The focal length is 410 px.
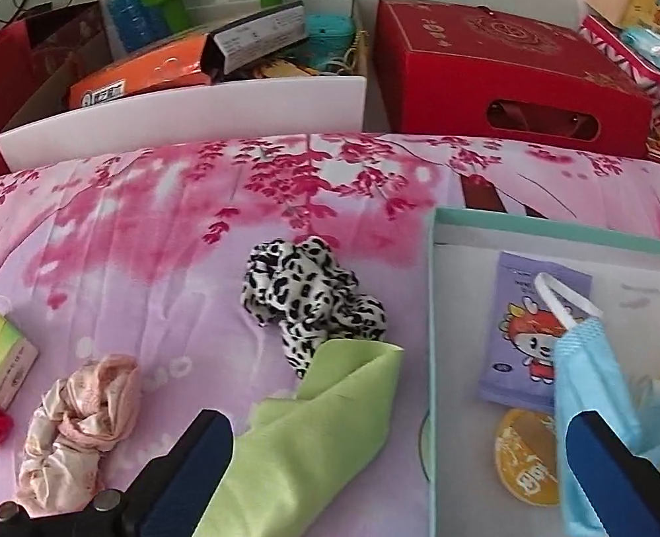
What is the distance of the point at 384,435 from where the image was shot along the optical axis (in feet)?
0.556

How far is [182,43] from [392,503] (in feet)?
1.227

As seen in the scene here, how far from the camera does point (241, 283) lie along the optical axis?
237 mm

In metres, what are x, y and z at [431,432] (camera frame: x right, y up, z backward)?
(0.040, -0.066, -0.151)

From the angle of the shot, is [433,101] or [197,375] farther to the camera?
[433,101]

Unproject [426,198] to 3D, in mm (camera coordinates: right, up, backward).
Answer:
(67, 50, -279)

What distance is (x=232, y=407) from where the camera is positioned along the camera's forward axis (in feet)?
0.627

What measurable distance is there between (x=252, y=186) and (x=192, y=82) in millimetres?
126

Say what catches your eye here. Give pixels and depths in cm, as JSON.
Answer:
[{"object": "blue face mask", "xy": [587, 374], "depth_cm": 14.3}, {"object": "leopard scrunchie", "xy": [306, 295], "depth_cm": 19.1}, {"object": "green cloth", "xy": [293, 460], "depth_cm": 15.0}, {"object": "pink scrunchie", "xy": [82, 427], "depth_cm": 15.9}, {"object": "teal-rimmed white box", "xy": [590, 232], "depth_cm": 22.6}, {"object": "purple wipes pack", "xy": [521, 334], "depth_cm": 18.9}]

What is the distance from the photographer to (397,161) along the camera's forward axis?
304 millimetres

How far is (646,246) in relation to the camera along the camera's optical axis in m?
0.222

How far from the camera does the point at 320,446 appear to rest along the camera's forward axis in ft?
0.504

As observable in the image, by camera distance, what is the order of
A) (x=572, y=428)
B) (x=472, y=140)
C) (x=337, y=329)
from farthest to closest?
(x=472, y=140)
(x=337, y=329)
(x=572, y=428)

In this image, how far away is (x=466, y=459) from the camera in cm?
16.7

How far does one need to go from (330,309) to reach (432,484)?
91mm

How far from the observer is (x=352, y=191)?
282mm

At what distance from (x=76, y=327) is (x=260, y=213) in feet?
0.471

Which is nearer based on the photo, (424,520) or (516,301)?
(424,520)
